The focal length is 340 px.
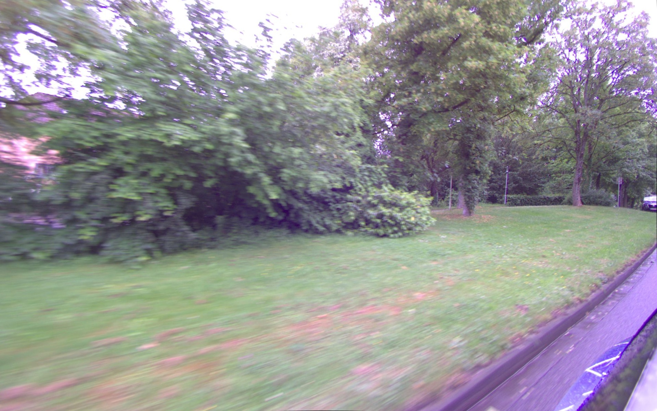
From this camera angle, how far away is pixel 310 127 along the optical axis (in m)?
8.67

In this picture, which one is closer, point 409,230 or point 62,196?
point 62,196

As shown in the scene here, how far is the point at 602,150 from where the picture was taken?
28685mm

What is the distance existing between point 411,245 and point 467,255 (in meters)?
1.48

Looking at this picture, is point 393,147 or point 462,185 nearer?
point 393,147

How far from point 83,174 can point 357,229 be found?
7.10m

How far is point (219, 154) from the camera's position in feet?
21.0

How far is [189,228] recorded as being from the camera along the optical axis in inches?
311

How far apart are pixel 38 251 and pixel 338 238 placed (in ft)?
20.5

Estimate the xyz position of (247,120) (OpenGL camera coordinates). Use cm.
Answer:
(-145, 146, -639)

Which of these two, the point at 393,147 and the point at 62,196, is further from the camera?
the point at 393,147

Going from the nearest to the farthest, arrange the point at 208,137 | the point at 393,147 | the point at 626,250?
the point at 208,137, the point at 626,250, the point at 393,147

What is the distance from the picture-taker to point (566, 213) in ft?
65.4

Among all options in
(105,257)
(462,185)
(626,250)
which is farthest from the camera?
(462,185)

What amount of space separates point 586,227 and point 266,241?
1378 centimetres

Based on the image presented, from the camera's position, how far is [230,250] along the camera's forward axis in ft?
24.4

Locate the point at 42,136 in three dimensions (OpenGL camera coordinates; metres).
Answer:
(-5.43, 1.21, -6.54)

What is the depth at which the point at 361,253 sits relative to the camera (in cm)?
744

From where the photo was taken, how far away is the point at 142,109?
6037 millimetres

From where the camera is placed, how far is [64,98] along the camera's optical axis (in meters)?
6.62

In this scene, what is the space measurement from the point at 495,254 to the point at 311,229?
4.96 m

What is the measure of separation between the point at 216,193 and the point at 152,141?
358cm

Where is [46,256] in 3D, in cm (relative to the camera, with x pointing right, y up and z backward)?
(-508, -96, -620)
